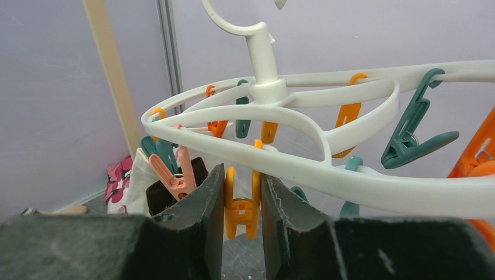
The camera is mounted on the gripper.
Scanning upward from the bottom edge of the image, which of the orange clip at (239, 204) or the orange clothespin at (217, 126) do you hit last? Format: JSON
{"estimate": "the orange clothespin"}
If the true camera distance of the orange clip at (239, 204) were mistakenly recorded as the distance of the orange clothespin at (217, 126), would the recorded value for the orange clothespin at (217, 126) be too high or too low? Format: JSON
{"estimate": "too low"}
